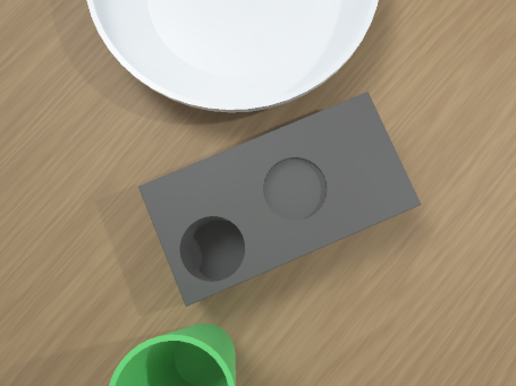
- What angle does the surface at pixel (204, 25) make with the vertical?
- Approx. 90°
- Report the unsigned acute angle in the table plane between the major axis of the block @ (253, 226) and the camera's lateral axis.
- Approx. 23°
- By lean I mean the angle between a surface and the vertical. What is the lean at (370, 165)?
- Approx. 90°
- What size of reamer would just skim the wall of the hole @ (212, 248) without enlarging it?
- Approx. 0.043 m
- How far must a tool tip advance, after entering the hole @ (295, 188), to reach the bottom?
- Approx. 0.004 m
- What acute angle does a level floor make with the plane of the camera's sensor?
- Approx. 9°
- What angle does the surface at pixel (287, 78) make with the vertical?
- Approx. 68°
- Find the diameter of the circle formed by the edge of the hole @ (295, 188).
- Approx. 0.043 m
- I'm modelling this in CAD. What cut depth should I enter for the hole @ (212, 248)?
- Approx. 0.030 m
